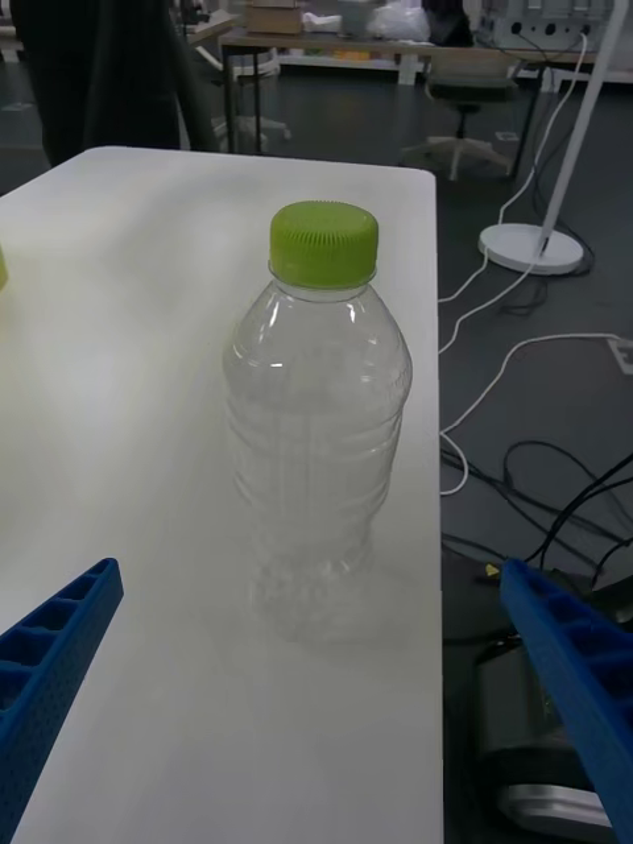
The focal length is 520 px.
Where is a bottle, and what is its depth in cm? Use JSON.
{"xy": [317, 391], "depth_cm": 15.7}
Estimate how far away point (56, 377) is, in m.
0.420
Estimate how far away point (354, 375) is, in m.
0.157
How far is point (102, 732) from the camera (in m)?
0.230
